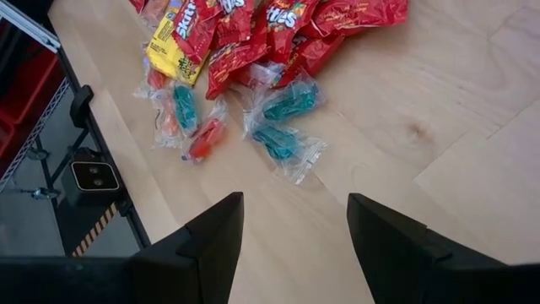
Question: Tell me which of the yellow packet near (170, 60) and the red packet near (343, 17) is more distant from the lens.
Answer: the yellow packet

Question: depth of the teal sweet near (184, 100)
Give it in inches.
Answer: ~11.0 inches

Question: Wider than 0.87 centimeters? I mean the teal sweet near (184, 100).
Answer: yes

